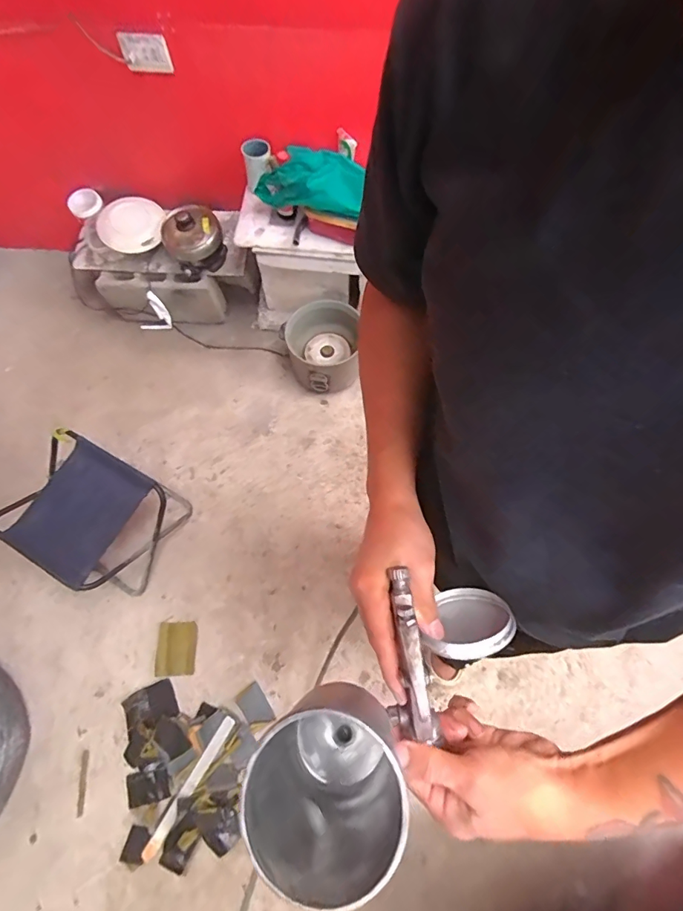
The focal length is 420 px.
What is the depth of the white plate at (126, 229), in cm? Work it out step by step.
Edges: (94, 222), (163, 222)
Real span ≈ 23.0 cm
Span in pixels = 163 - 94 = 69 px
Distance = focal length × real span / span in pixels = 420 × 23.0 / 69 = 140.0 cm
